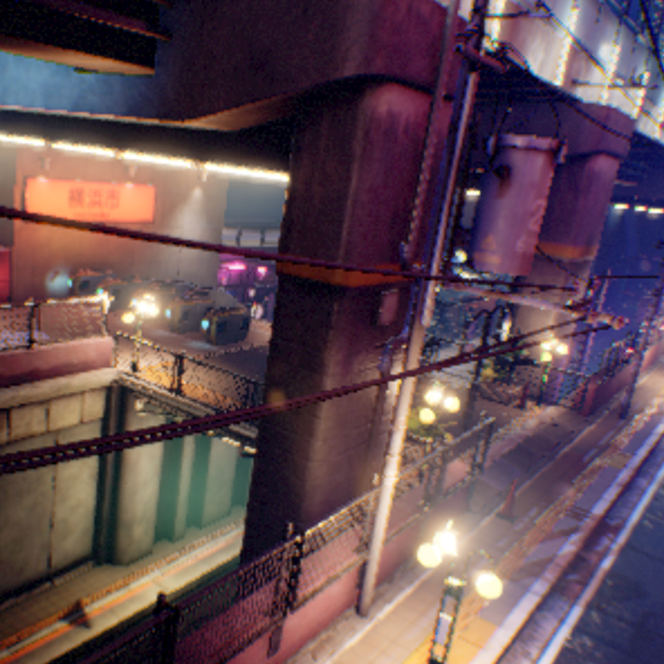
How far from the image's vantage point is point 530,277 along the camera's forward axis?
2449 cm

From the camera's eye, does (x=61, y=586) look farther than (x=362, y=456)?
Yes

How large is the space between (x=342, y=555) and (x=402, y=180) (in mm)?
6185

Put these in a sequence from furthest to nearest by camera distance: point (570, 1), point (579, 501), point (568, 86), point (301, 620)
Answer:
point (568, 86) > point (570, 1) > point (579, 501) > point (301, 620)

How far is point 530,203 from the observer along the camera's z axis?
356 inches

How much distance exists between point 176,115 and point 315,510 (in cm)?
740

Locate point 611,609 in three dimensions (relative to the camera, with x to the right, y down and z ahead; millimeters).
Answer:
(4786, 4883, 13218)

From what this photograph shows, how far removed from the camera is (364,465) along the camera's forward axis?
13644 mm

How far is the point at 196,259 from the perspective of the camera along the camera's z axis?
34.5m

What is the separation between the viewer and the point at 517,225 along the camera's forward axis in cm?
907

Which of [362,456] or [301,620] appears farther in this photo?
[362,456]

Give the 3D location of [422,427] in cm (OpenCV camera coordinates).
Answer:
(205, 230, 1749)

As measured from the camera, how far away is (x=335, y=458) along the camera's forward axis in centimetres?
1301

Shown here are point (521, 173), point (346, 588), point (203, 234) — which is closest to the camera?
point (521, 173)

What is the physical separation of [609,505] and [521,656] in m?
7.13

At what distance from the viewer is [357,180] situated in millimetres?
11455

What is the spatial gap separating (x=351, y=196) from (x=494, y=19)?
580cm

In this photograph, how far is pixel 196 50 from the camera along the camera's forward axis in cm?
1201

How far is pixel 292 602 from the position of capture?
903cm

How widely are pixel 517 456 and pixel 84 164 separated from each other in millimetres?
19338

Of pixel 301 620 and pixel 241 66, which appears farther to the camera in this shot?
pixel 241 66

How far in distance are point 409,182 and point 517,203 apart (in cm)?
388

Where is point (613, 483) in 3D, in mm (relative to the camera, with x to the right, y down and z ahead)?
(6757, 3763, 18675)
